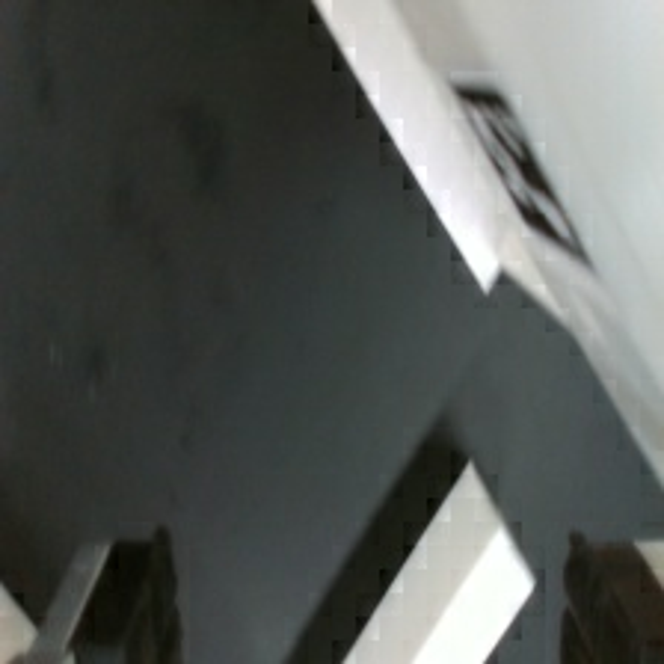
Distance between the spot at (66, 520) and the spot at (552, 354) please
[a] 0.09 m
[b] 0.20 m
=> b
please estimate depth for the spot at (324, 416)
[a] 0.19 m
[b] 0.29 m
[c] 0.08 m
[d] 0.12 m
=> a
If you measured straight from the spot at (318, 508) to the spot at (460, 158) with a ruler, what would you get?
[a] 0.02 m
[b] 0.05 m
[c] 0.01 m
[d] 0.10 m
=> d
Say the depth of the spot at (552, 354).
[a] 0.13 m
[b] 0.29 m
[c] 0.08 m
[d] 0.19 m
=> d
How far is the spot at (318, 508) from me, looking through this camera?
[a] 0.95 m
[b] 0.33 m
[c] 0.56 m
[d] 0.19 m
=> d
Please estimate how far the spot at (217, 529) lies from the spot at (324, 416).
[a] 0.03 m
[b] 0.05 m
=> b
